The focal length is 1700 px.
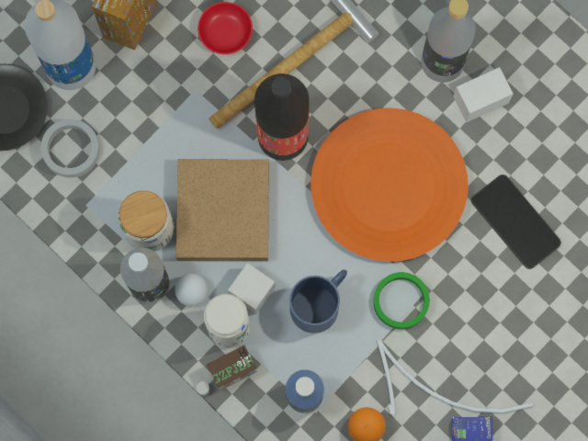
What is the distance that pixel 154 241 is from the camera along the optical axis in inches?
110.45

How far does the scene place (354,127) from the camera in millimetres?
2916

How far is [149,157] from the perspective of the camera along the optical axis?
292.4 cm

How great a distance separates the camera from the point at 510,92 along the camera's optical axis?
9.456ft

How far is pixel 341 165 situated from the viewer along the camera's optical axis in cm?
291.3

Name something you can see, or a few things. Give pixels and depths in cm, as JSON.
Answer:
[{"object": "phone", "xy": [515, 221], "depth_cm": 289.3}, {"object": "bottle", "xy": [282, 116], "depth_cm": 267.6}]

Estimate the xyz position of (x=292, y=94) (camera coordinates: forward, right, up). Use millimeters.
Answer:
(2655, -2, 198)

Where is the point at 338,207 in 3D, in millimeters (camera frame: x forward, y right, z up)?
(2897, 76, 23)

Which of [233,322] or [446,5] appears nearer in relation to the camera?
[233,322]

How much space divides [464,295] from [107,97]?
0.704m

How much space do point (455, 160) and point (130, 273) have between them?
60.2 cm

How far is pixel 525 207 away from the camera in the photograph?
9.508ft

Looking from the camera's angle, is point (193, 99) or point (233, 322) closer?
point (233, 322)

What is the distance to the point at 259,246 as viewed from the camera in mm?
2856

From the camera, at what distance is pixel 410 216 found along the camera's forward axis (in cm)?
289.9

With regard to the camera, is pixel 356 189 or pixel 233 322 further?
pixel 356 189

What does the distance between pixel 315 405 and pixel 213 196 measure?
39.9 cm

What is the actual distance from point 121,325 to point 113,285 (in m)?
0.764
